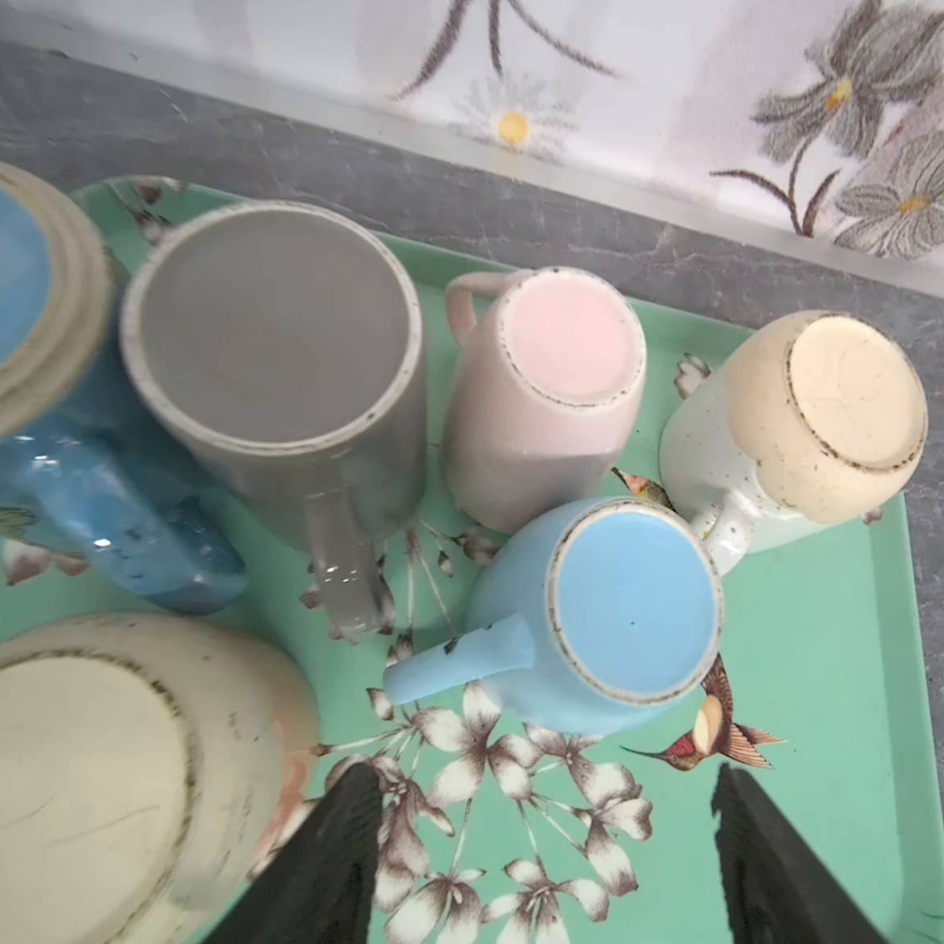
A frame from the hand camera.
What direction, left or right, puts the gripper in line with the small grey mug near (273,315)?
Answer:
left
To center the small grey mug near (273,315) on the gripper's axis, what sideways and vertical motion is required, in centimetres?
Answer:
left by 7.4 cm, up by 5.9 cm
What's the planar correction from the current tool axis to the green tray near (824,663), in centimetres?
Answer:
right by 14.5 cm, down by 12.1 cm
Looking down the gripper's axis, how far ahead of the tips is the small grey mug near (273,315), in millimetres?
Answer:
90 mm
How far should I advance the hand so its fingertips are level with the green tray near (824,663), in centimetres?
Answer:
15.2 cm
